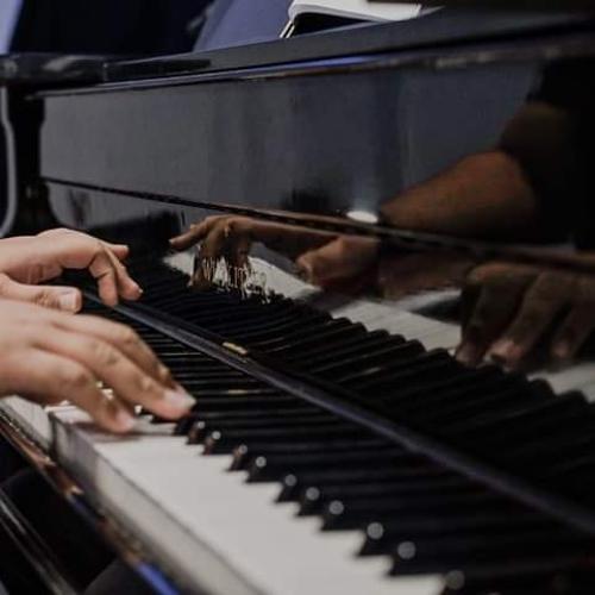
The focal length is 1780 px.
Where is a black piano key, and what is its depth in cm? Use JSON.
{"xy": [483, 549], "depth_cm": 73.8}
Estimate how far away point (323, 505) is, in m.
0.79
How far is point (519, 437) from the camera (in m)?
0.81
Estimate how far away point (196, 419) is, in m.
0.93
